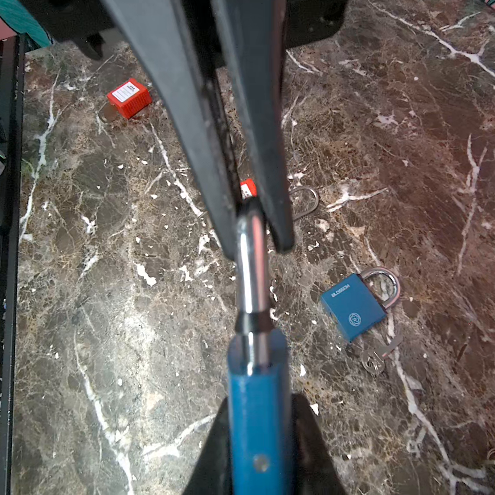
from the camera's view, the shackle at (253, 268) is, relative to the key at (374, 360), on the left.
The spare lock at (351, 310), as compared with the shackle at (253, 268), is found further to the right in the image.
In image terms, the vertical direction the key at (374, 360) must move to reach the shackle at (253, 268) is up.
